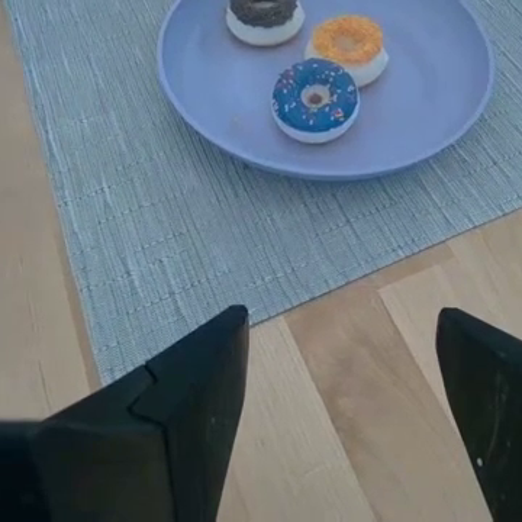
### Figure out whether the lilac plate located at (425,99) lies left or right of the hand. Answer in a sentence.
I'd say right.

### Figure out whether the chocolate-iced donut located at (258,28) lies left or right of the hand. Answer in a sentence.
I'd say left.

### How far are the gripper fingertips from the blue donut located at (316,93)? Tell me briefly.
roughly 7.5 in

### If the hand keeps moving straight where it points, how far until the fingertips are level with the chocolate-iced donut located at (258,28)? Tell me briefly.
Close to 9.1 in.

### Compute the distance along the gripper's forward axis from the finger tips to the lilac plate located at (425,99). Tell me briefly.
Around 8.3 in forward.

